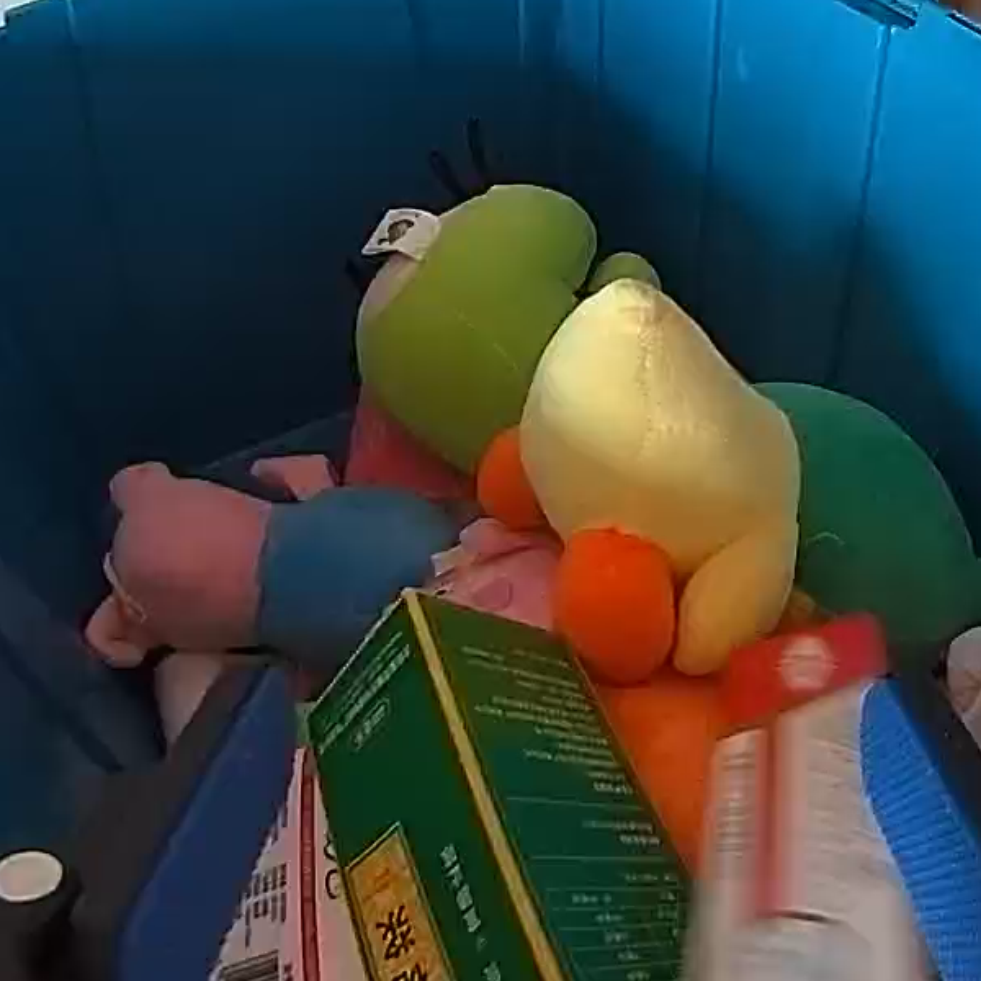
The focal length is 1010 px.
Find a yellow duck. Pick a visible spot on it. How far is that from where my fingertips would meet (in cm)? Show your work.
Where the fingertips would meet: pixel (564, 677), depth ≈ 13.1 cm
Yellow duck: pixel (649, 435), depth ≈ 26.7 cm
Forward = object depth − fingertip depth = 26.7 − 13.1 = 13.6 cm
Right of the fingertips ≈ 2.2 cm
Down from the fingertips ≈ -2.9 cm
Straight-line distance = √(forward² + right² + down²) = √(13.6² + 2.2² + (-2.9)²) = 14.1 cm
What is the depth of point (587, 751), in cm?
23.0
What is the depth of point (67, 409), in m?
0.506
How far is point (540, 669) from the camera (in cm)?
24.8
